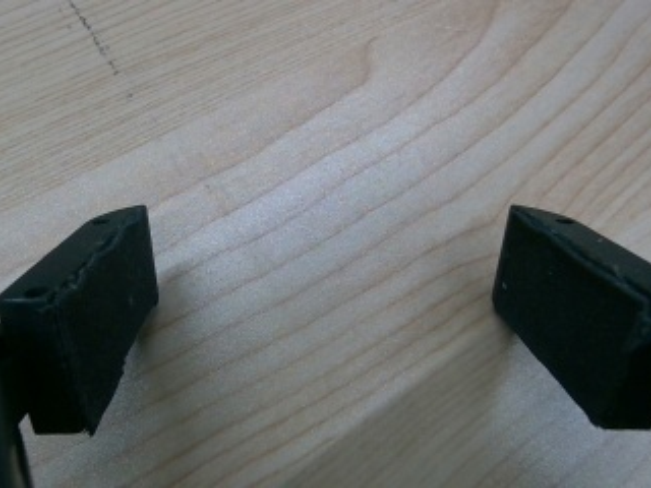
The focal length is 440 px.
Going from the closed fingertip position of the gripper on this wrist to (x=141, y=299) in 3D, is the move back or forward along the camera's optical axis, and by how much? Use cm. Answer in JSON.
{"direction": "back", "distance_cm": 2.3}

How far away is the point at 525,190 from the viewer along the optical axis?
11.9cm

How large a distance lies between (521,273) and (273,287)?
0.053m

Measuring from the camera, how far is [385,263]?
10.7 centimetres

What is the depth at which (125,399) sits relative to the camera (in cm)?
9.1

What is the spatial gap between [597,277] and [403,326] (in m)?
0.041

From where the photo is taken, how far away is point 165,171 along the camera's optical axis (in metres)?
0.113

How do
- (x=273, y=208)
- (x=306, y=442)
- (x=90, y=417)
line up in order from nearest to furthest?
(x=90, y=417) < (x=306, y=442) < (x=273, y=208)

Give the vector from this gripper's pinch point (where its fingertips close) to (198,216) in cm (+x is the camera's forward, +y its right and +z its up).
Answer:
(0.1, -3.0, 0.2)

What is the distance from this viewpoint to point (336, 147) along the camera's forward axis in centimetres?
12.0

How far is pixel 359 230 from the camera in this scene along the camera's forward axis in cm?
11.0

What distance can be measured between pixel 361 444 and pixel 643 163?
0.350ft

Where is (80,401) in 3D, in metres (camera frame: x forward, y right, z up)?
(0.064, -0.037, -0.024)

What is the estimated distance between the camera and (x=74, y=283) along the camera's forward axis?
64mm

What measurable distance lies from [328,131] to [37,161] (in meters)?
0.078

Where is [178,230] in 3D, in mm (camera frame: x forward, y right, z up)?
(107, -36, 3)

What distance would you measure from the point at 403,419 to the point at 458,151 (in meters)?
0.071

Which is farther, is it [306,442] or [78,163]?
[78,163]

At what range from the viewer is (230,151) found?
0.117m

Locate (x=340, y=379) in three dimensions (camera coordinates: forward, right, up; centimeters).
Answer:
(9.6, 0.3, -2.9)

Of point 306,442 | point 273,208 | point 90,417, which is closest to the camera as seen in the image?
point 90,417

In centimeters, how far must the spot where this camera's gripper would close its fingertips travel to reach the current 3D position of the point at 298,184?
1.4

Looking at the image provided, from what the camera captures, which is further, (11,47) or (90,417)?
(11,47)

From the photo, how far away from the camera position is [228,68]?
0.129 m

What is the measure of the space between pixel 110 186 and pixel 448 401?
96 mm

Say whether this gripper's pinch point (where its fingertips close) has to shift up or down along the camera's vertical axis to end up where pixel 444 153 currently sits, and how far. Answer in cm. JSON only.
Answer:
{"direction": "up", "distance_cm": 2.0}

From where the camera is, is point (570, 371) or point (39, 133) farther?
point (39, 133)
